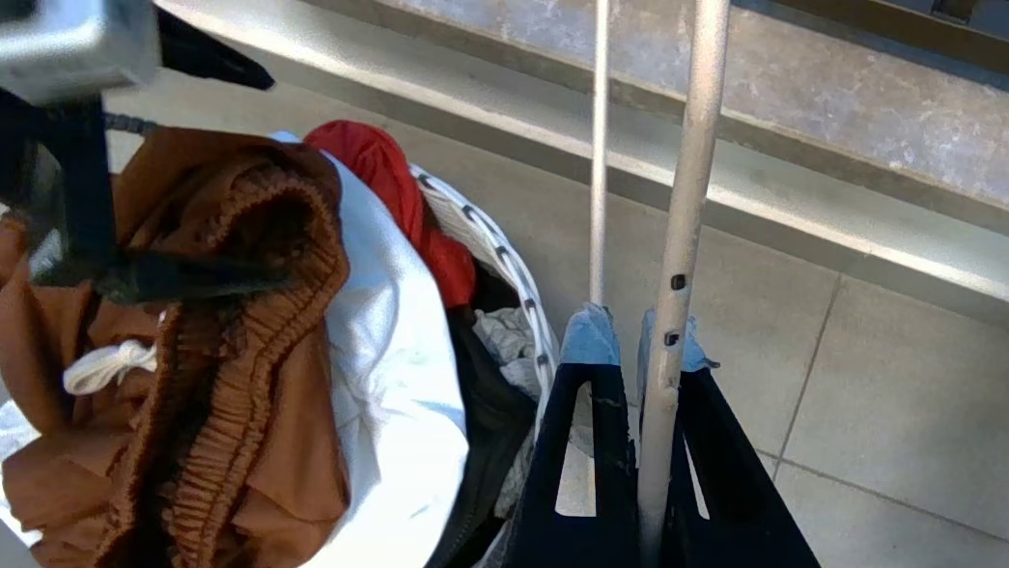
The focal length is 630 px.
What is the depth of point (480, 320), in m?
0.50
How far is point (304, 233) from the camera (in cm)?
32.0
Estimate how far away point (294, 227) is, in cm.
31.9
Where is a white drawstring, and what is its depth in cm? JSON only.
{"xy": [108, 367], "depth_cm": 31.7}
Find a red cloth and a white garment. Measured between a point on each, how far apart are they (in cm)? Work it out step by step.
Red cloth: pixel (389, 184), depth ≈ 41.1 cm
White garment: pixel (389, 406), depth ≈ 39.9 cm
Offset in the image plane ≈ 14.4 cm
Depth offset = 41.1 - 39.9 = 1.2 cm
Straight-line distance = √(offset in the image plane² + depth offset²) = √(14.4² + 1.2²) = 14.4 cm
